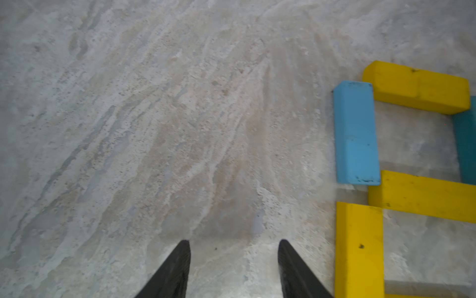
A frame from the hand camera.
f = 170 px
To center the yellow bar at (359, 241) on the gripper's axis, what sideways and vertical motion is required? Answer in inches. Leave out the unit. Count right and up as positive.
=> [+3.8, -1.2]
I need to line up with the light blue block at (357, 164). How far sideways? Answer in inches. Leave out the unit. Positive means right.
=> +4.1
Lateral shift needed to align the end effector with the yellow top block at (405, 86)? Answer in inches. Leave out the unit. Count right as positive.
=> +6.2
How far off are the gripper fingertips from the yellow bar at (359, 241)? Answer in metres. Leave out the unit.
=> 0.105
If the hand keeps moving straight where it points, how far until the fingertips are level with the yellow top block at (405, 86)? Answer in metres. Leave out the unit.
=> 0.099
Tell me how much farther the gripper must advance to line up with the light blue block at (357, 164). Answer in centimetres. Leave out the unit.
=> 5.8
